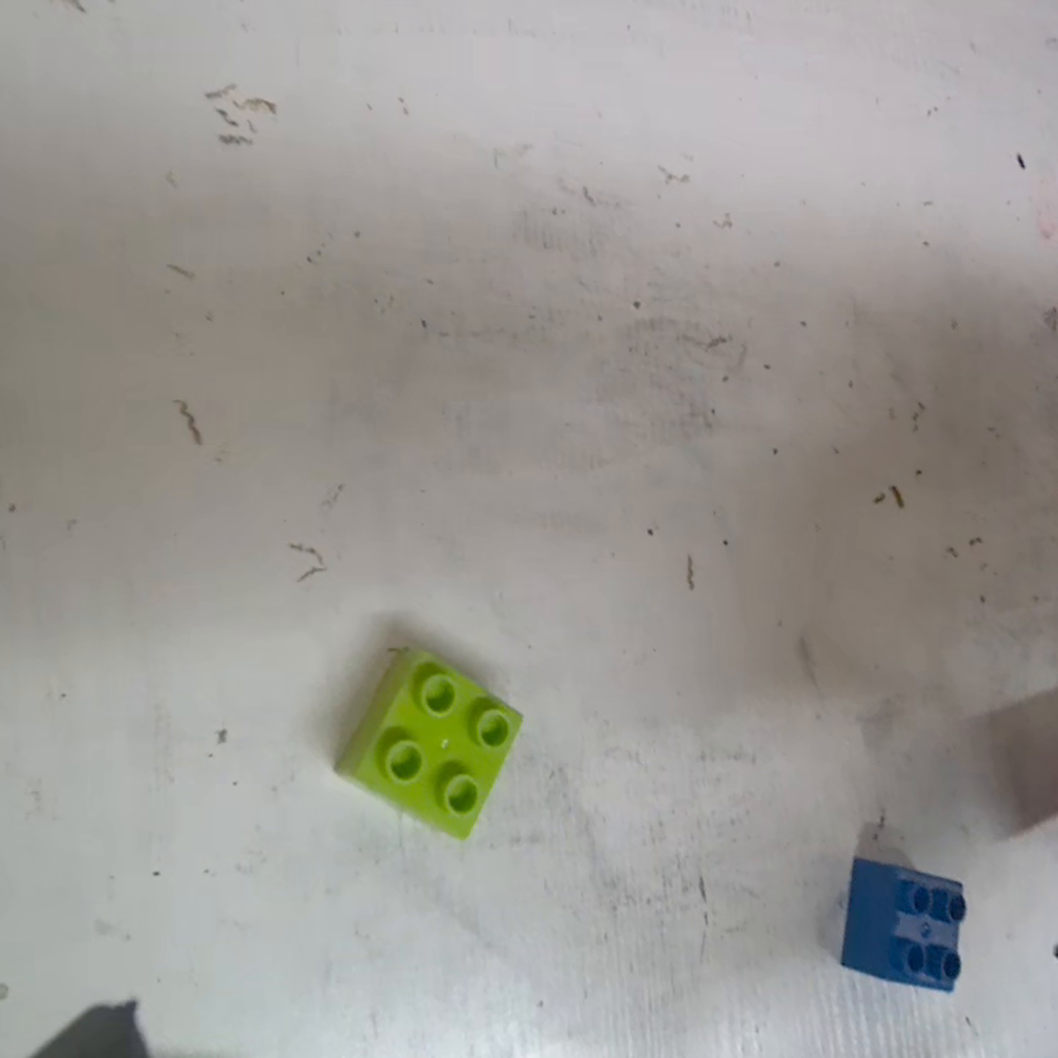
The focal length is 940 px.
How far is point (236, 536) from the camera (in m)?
0.227
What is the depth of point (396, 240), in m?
0.258
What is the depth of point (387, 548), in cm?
24.5
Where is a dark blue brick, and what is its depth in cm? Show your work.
Location: (901, 920)
Edges: (846, 914), (960, 936)
Apparent size = sqrt((960 - 846)^2 + (936 - 914)^2) = 116 px
Actual size: about 3.7 cm
Distance = focal length * actual size / apparent size = 940 * 3.7 / 116 = 30.0 cm
